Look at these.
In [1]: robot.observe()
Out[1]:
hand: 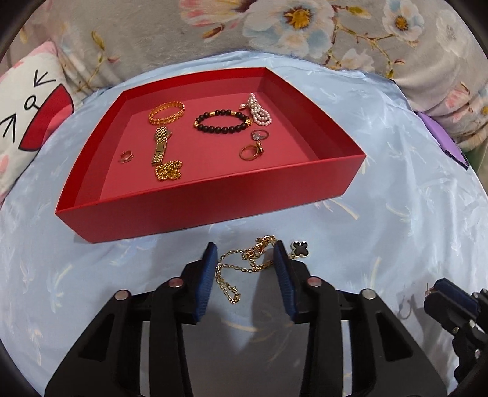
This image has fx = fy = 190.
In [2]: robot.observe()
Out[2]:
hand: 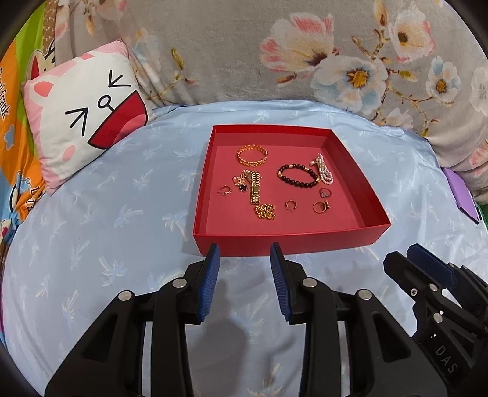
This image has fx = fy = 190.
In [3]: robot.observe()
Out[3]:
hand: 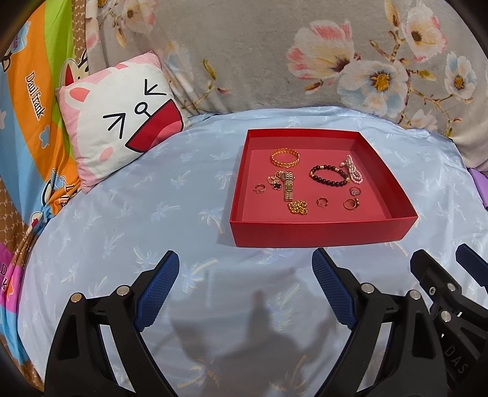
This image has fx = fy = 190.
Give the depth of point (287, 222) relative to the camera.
7.4 in
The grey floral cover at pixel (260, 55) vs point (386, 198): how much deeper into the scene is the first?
5.5 in
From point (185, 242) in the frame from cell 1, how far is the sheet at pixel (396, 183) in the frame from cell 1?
9.4 in
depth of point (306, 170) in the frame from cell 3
12.9 in
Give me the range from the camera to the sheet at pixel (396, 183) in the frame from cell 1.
6.8 in
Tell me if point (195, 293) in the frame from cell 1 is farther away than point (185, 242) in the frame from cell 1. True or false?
false
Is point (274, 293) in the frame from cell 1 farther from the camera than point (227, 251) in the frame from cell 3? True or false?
false
